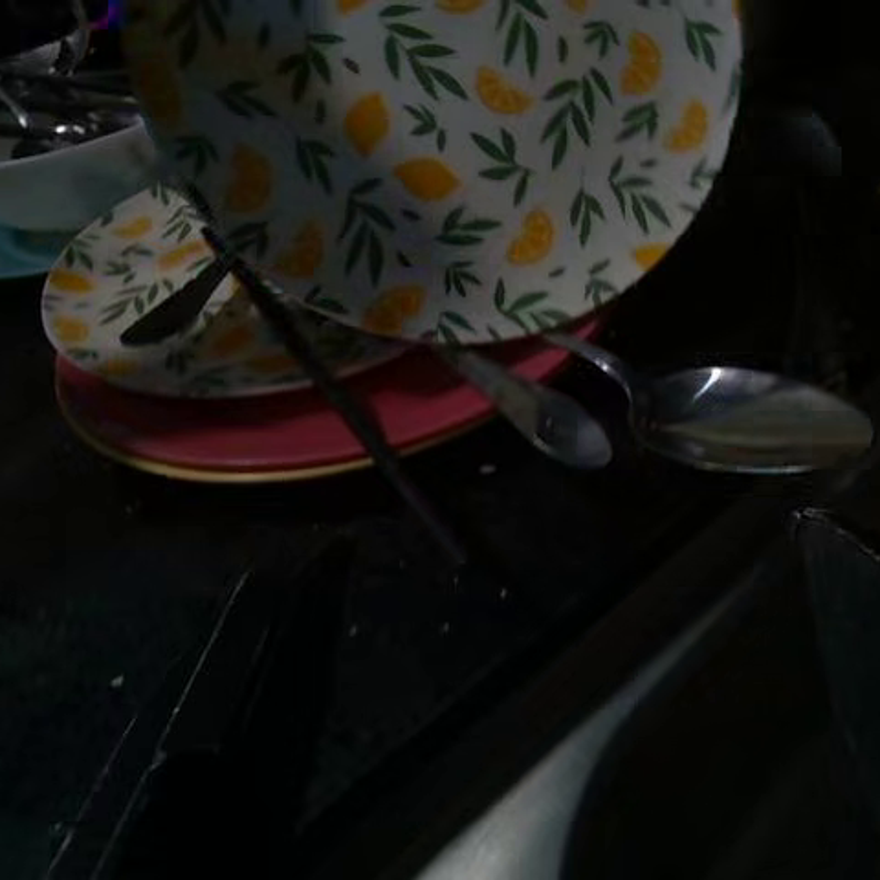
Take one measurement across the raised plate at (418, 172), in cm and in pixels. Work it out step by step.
True span: about 17.4 cm
Edge pixels: (182, 172), (717, 172)
Span in the image = 717 - 182 = 535 px
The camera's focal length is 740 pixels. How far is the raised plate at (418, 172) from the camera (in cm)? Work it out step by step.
Depth = focal length * true span / span in the image = 740 * 17.4 / 535 = 24.1 cm
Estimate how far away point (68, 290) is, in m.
0.287
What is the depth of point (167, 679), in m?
0.069
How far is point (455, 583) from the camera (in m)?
0.194
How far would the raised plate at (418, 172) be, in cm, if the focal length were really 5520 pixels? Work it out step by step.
Depth = focal length * true span / span in the image = 5520 * 17.4 / 535 = 179.5 cm
